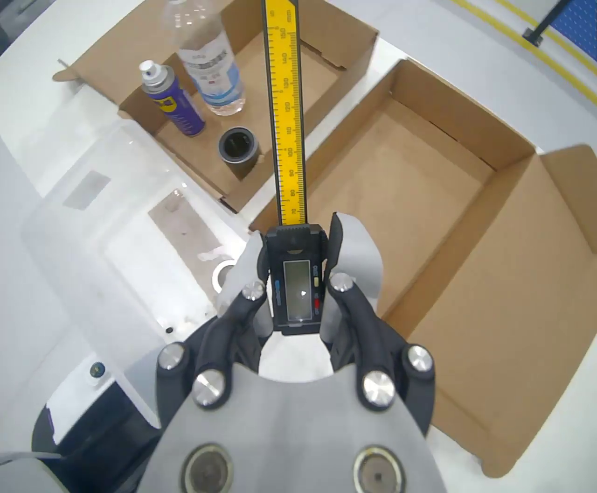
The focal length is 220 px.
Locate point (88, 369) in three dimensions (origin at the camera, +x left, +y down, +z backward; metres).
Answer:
(0.651, 0.411, -0.642)

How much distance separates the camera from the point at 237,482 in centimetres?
4.2

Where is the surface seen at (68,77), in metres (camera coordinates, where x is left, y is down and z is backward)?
(0.419, -0.293, -0.361)

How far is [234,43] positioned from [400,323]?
0.497 m

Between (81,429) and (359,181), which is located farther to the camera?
(81,429)

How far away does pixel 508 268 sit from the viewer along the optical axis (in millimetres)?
249

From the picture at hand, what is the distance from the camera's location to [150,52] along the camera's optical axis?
32.2cm

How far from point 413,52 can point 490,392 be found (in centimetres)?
175.9

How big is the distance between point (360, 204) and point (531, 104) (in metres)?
1.759

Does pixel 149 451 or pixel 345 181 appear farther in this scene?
pixel 149 451

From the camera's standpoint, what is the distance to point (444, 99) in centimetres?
29.4

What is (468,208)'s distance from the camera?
0.312 m

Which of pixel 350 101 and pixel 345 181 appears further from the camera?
pixel 350 101

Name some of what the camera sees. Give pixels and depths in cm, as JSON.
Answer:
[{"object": "caliper", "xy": [285, 116], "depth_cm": 10.9}]

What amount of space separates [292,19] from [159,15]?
48.4 centimetres

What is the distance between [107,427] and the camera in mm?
637

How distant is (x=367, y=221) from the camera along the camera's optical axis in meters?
0.318

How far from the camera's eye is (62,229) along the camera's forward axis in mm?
277
